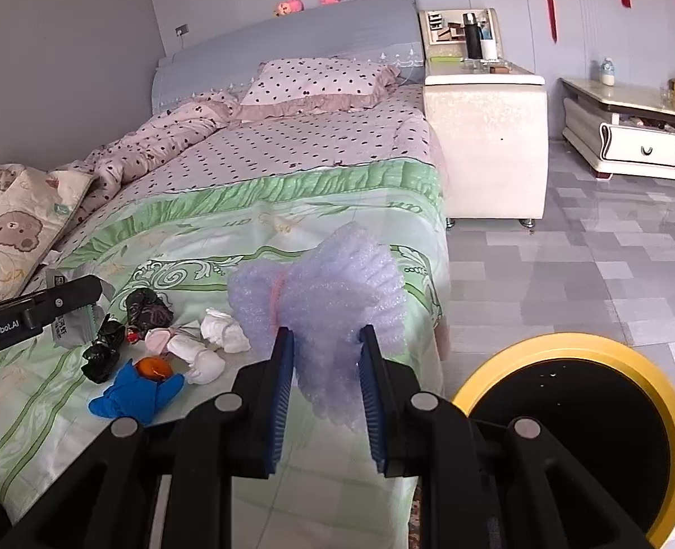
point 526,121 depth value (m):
0.989
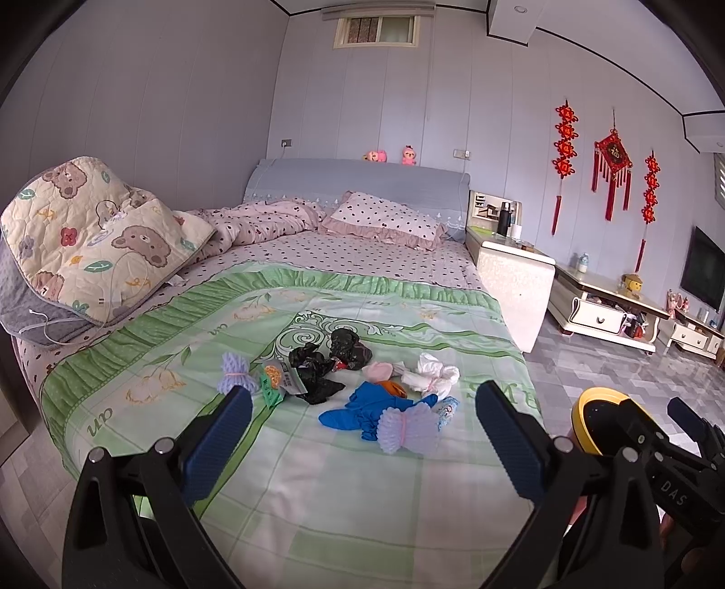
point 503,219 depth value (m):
1.841
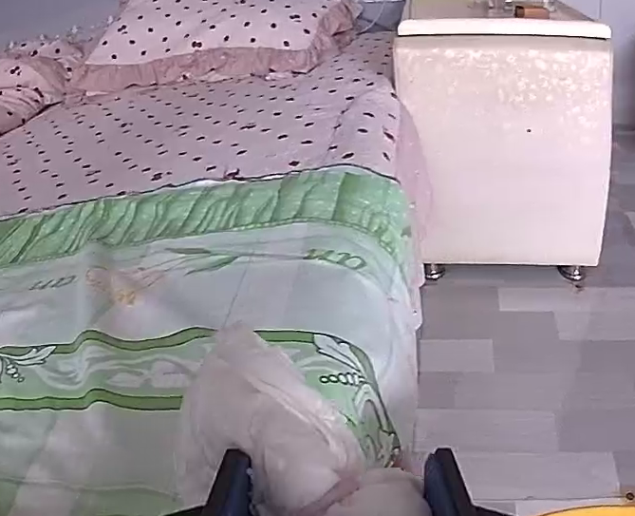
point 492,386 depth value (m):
1.054
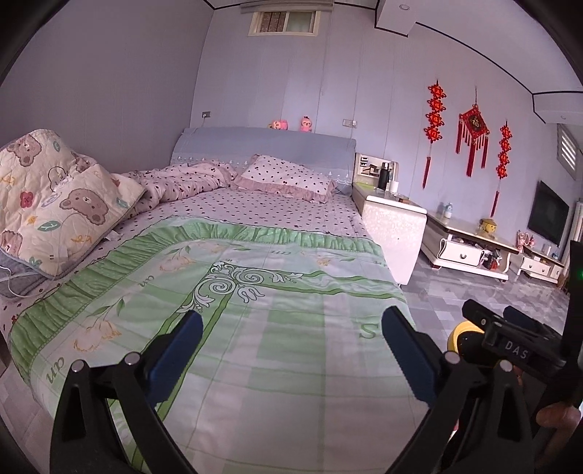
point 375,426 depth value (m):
0.237
